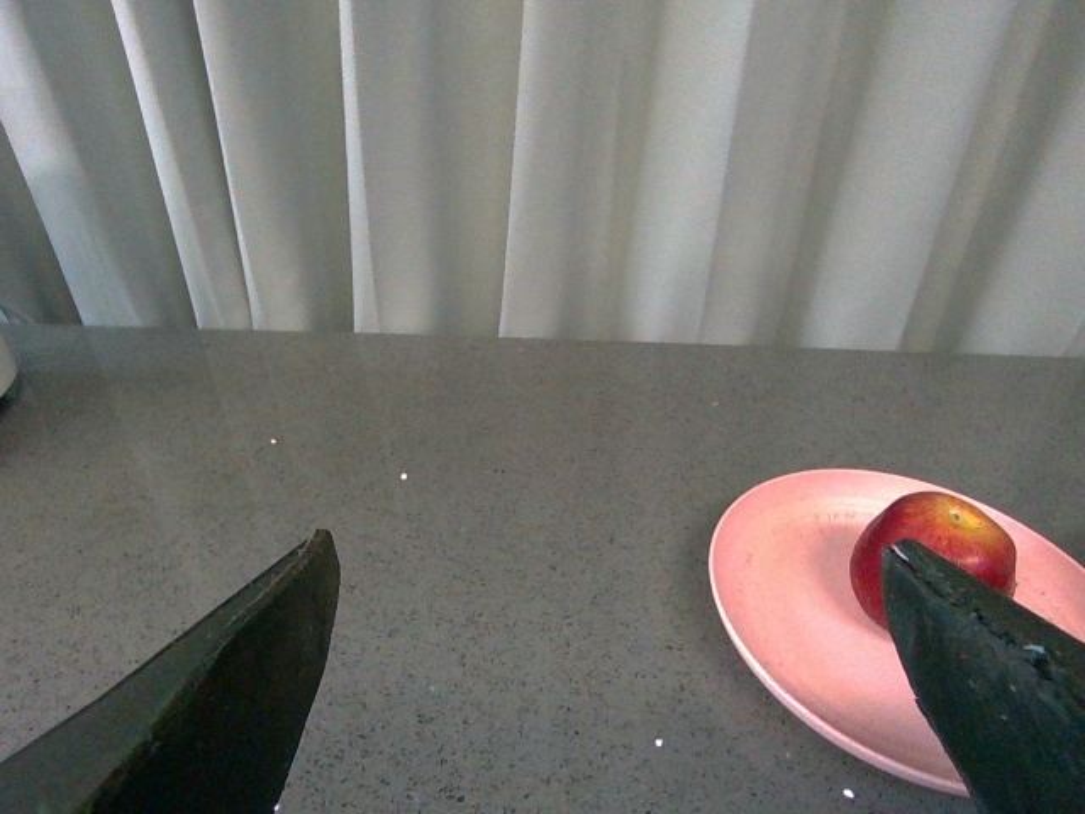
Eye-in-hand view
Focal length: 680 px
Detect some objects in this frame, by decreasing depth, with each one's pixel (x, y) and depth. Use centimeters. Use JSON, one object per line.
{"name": "white curtain", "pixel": [909, 175], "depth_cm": 60.9}
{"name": "pink plate", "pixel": [784, 594], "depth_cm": 40.8}
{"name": "red apple", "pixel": [946, 524], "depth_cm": 35.3}

